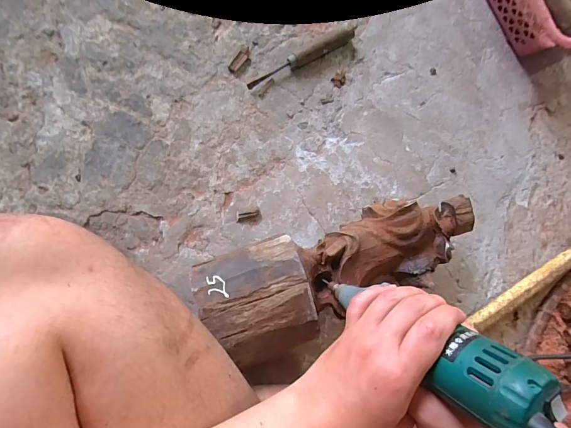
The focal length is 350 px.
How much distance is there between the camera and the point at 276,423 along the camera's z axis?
24.7cm

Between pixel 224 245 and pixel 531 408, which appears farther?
pixel 224 245

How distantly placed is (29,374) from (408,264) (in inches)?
14.47

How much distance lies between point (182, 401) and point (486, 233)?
47.1cm

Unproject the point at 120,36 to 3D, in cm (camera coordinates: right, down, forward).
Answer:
(-22.3, -24.0, 47.5)

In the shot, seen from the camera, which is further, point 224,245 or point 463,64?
point 463,64

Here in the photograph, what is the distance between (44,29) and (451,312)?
0.585 meters

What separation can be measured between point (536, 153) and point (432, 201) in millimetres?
192

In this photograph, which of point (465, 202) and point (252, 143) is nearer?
point (465, 202)

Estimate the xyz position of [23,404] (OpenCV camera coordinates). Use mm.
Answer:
(-139, 101, 187)

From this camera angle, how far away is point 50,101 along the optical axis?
1.506 ft

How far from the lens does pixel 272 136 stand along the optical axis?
0.492 m

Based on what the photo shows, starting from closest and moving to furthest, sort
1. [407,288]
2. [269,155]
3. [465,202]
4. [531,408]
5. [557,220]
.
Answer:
[531,408] < [407,288] < [465,202] < [269,155] < [557,220]

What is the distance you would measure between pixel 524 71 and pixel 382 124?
0.808ft

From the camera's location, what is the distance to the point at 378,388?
0.239m

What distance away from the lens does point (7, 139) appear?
1.473 feet

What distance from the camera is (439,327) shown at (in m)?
0.240

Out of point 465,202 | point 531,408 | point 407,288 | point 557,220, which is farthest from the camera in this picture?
point 557,220

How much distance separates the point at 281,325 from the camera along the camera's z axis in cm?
36.7

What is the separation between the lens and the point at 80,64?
468 millimetres

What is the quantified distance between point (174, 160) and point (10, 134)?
206 millimetres

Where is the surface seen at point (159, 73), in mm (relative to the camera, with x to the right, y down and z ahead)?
(-171, -191, 477)

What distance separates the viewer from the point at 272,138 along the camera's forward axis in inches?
19.36
